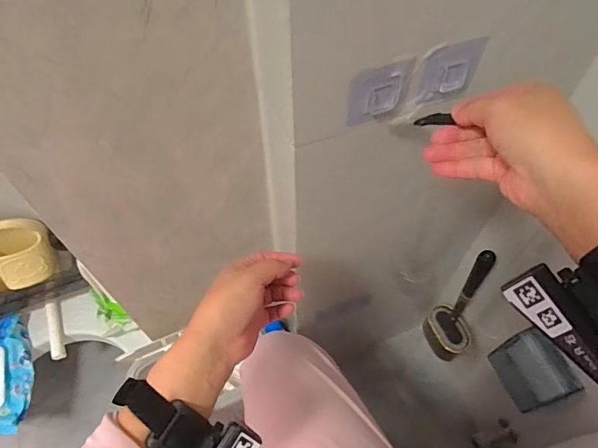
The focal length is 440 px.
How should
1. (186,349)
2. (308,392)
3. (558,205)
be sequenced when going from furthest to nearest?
(308,392) → (186,349) → (558,205)

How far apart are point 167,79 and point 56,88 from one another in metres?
0.088

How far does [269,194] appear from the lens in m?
0.575

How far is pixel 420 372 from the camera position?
1.001m

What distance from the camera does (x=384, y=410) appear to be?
41.13 inches

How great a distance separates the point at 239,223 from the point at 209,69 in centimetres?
24.6

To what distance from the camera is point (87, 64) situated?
0.349 m

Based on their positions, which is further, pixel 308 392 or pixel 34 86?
pixel 308 392

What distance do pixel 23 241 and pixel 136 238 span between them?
369 mm

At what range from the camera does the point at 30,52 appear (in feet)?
1.070

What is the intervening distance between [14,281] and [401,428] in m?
0.869

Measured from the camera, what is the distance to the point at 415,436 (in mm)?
1028

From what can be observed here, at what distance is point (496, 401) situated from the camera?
3.022 ft

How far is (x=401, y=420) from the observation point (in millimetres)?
1034

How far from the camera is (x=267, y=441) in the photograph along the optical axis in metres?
0.504

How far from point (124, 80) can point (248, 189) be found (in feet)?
0.688

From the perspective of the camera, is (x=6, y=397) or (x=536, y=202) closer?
(x=536, y=202)

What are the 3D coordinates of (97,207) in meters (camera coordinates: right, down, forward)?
(-0.221, -0.018, 0.481)

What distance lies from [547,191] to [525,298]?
0.064 meters

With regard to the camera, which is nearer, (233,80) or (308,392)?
(233,80)

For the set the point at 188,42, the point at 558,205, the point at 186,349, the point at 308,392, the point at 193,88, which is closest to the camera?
the point at 558,205

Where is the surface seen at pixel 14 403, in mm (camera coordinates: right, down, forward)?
(-536, 340, 827)

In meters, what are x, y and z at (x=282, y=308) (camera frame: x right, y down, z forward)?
(-0.016, 0.078, 0.414)
